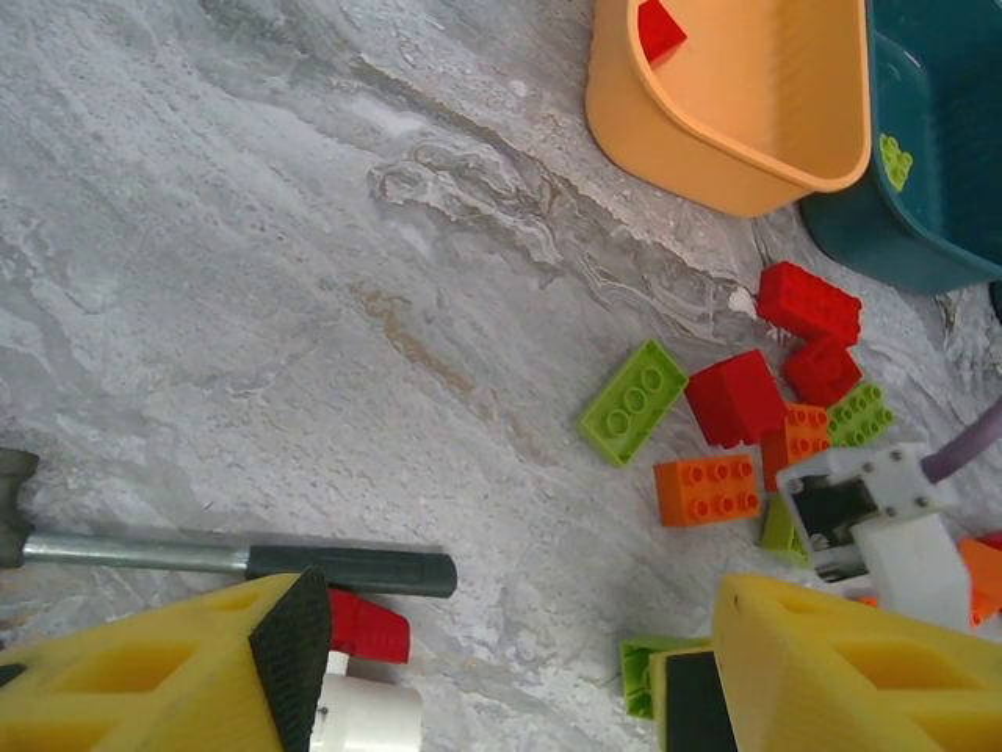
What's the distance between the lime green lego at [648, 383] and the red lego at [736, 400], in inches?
1.7 inches
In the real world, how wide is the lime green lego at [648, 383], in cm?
3.2 centimeters
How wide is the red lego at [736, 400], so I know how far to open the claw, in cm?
4.4 centimeters
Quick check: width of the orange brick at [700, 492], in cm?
3.0 centimeters
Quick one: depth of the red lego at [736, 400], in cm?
30.7 centimeters
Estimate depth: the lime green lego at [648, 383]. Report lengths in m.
0.317 meters
